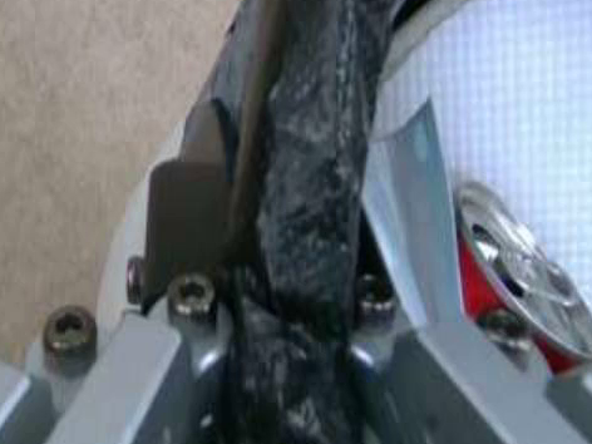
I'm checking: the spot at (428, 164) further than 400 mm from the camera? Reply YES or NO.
NO.
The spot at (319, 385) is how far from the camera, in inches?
3.7 in.
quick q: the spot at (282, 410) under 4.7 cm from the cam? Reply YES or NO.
NO.
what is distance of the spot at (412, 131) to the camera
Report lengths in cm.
20.4 cm.
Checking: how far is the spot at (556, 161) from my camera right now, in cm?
21.3 cm.
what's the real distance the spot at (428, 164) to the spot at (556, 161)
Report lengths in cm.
4.4 cm.
